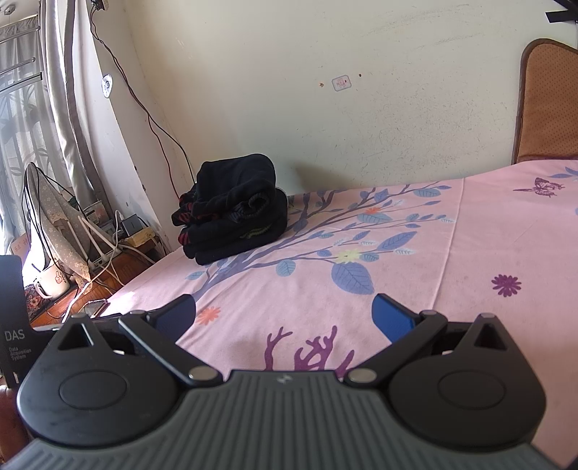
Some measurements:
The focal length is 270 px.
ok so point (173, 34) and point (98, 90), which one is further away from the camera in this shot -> Point (98, 90) is deeper.
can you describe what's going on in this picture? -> a black gripper is held over a bed covered in a pink sheet with a leafy branch and flower print. a pile of dark folded fabric sits near the far edge by a pale wall. off to the left there are curtains and a messy bunch of cables.
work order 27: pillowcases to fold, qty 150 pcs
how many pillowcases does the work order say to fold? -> 150 pcs
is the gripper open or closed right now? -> it's open
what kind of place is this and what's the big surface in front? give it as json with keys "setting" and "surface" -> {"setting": "bedroom", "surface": "bed with a pink patterned sheet"}
